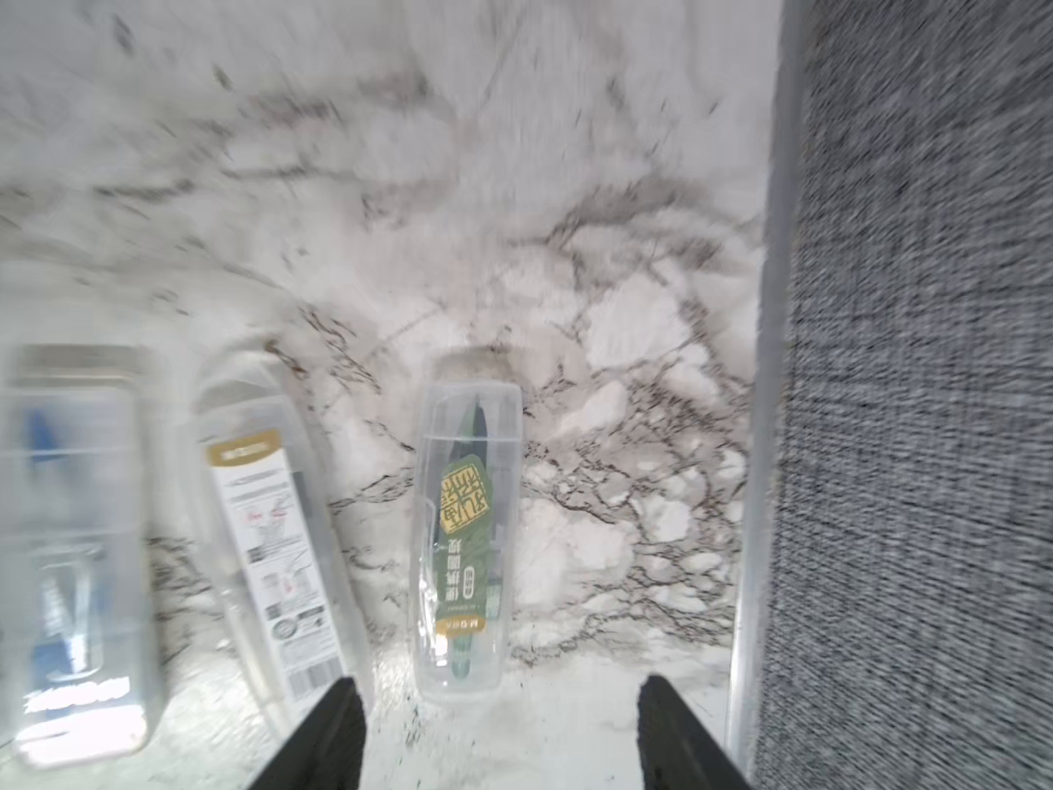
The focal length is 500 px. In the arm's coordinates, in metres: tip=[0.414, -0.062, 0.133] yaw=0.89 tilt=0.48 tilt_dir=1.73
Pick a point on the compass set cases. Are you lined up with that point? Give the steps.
Compass set cases: at (471, 538)
Going straight down, the gripper lands at: (412, 528)
Offset right in the image ≈ 0.026 m
Offset up in the image ≈ -0.006 m
Image right, in the arm's axes = (cos(yaw), sin(yaw)) = (cos(0.89), sin(0.89)) = (0.629, 0.777)
Image up, in the arm's axes = (-sin(yaw), cos(yaw)) = (-0.777, 0.629)
Move = offset right × image right + offset up × image up = 0.026 × (0.629, 0.777) + (-0.006) × (-0.777, 0.629) = (0.021, 0.016) m
Target = tip + move = (0.414, -0.062) + (0.021, 0.016) = (0.435, -0.046) m
Distance to move = √(0.021² + 0.016²) = 0.026 m
Lined up (within 0.02 m)? 0.026 ≥ 0.02, so no
